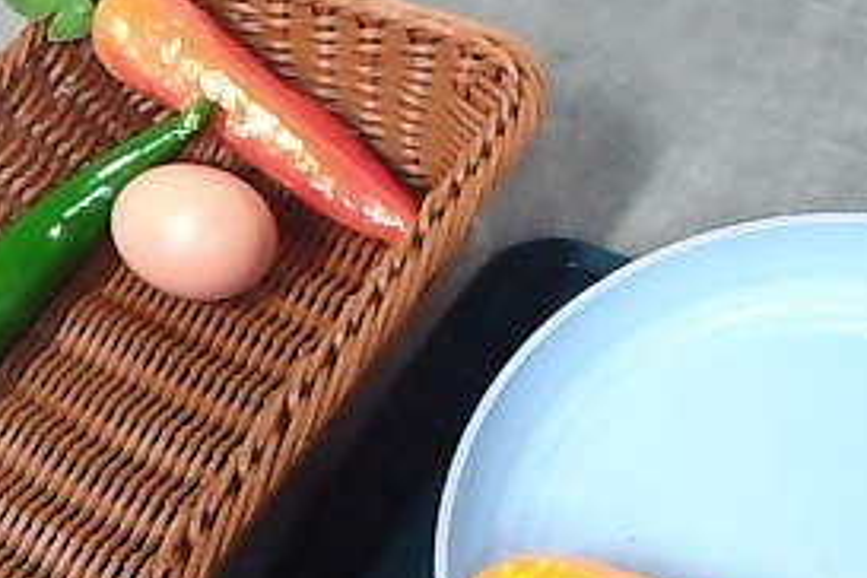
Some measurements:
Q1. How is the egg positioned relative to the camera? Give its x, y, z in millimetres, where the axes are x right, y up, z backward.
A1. (-68, 27, -458)

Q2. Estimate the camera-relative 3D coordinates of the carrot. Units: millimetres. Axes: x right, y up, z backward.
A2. (-53, 70, -481)

